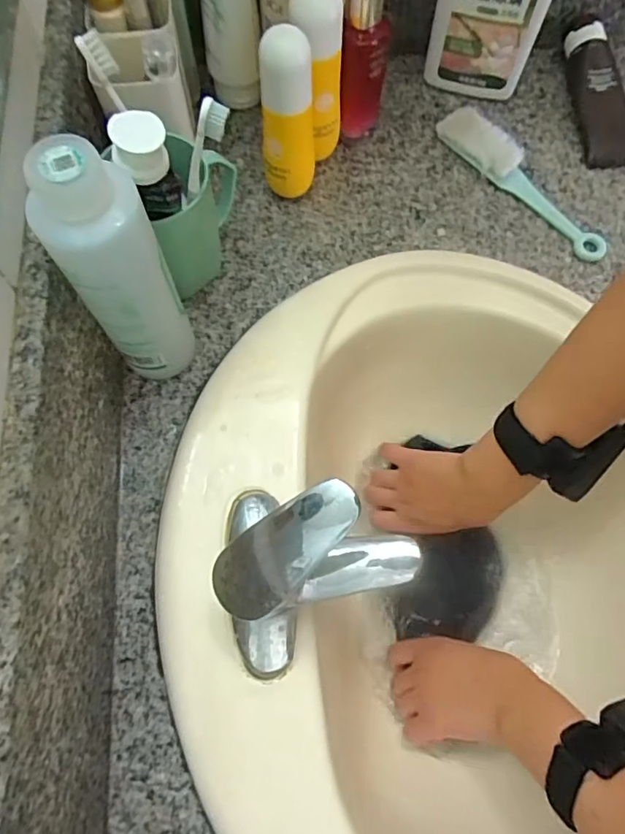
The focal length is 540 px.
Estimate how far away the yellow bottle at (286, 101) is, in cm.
47.0
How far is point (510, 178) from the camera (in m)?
0.52
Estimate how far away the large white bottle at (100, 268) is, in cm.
37.2
